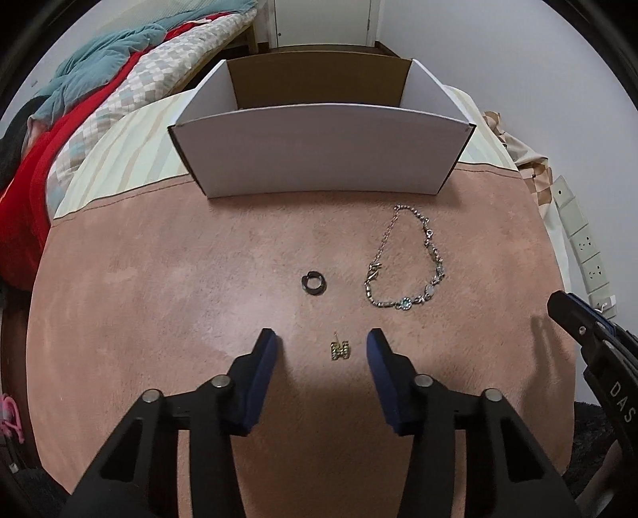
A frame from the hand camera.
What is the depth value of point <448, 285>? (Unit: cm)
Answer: Point <448, 285> has a depth from the camera of 14.1 cm.
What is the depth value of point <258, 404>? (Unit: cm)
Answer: Point <258, 404> has a depth from the camera of 8.0 cm.
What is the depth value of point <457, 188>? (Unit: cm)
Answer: Point <457, 188> has a depth from the camera of 17.4 cm.
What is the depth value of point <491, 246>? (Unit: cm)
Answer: Point <491, 246> has a depth from the camera of 15.3 cm.
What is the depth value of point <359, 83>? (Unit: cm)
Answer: Point <359, 83> has a depth from the camera of 17.9 cm.
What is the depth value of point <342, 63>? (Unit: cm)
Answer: Point <342, 63> has a depth from the camera of 16.1 cm.
